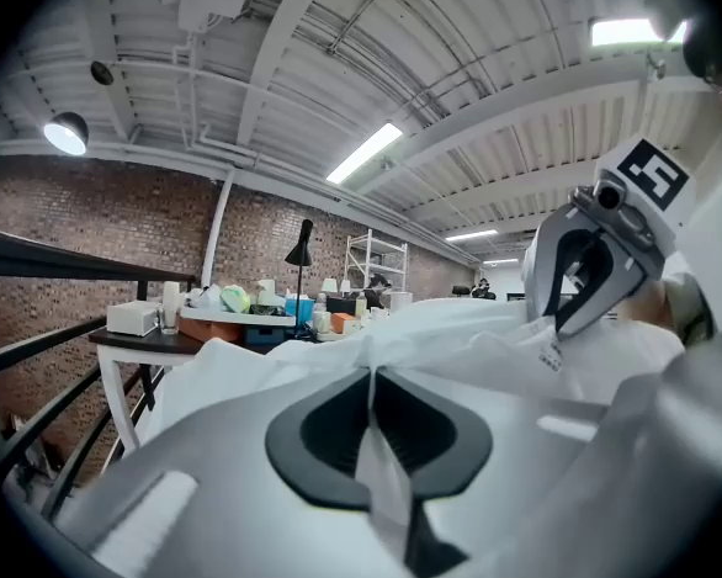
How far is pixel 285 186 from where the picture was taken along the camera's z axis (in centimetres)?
264.5

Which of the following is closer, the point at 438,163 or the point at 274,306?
the point at 274,306

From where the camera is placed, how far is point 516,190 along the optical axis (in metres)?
2.272

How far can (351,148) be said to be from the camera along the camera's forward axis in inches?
87.69

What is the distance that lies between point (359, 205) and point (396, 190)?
0.786 m

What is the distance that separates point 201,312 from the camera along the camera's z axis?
467mm

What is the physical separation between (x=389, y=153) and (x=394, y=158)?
0.545 ft

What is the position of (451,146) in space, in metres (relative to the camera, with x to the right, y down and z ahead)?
(1.011, -1.592, 1.618)

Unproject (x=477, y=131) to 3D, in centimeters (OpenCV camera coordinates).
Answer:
(119.2, -160.5, 133.2)

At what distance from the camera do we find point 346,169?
1.923 meters

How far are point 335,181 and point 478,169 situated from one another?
225.5 cm

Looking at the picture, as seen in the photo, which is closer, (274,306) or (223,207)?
(274,306)

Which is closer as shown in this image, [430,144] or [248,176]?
[430,144]

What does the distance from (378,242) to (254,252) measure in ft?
6.470

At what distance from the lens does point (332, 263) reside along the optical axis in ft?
10.618

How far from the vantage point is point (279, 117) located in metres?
1.662

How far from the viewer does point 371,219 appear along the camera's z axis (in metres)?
3.723

